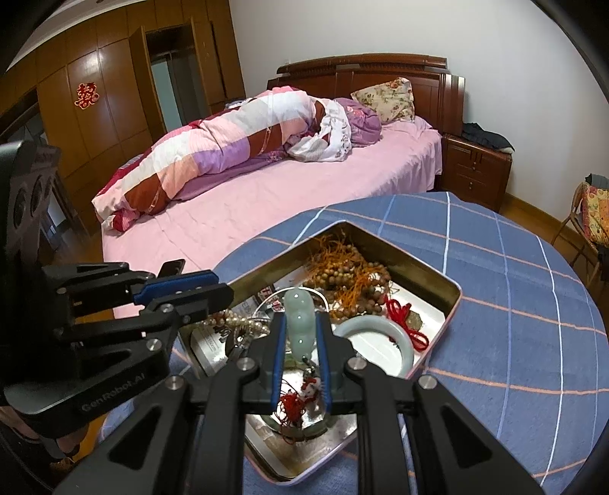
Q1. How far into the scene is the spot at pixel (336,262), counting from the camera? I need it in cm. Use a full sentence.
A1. Looking through the camera, the spot at pixel (336,262) is about 22.7cm away.

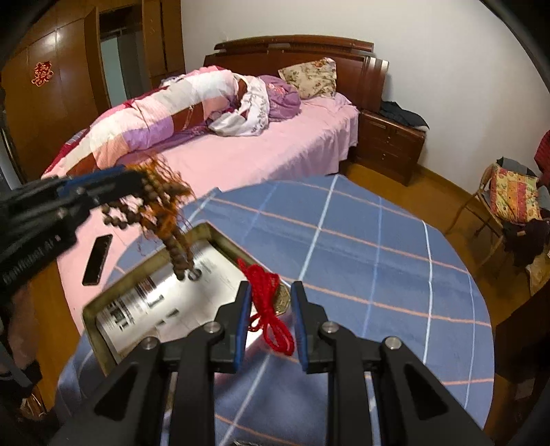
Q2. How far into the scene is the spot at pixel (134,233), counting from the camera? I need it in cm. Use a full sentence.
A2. Looking through the camera, the spot at pixel (134,233) is about 48.9cm away.

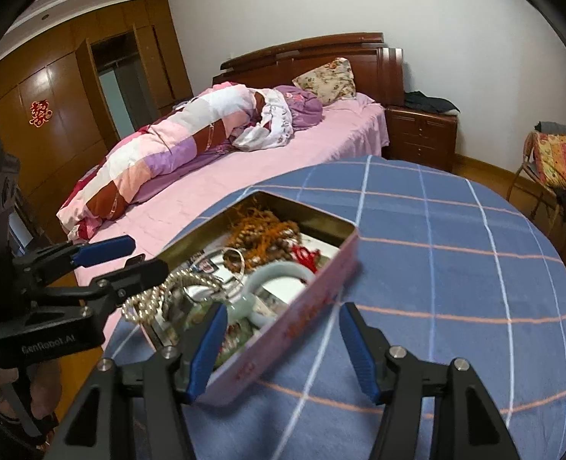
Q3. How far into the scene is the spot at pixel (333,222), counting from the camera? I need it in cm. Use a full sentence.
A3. Looking through the camera, the spot at pixel (333,222) is about 22.7cm away.

